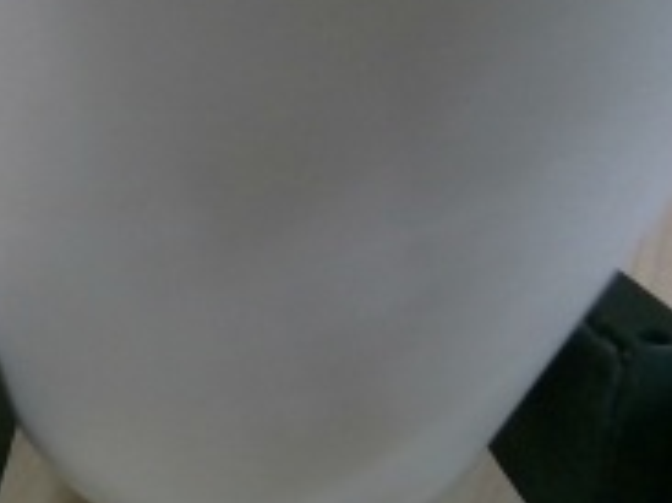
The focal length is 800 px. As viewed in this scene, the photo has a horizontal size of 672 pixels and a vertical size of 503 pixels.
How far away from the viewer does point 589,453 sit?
0.079 meters

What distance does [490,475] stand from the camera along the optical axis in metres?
0.095

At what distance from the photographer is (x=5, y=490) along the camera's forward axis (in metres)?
0.093

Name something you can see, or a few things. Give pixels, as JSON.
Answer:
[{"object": "cup", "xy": [302, 100]}]

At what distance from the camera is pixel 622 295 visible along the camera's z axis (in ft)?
0.274

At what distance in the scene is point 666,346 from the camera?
0.075 m

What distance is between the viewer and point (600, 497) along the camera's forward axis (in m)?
0.078

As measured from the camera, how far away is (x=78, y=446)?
68 mm
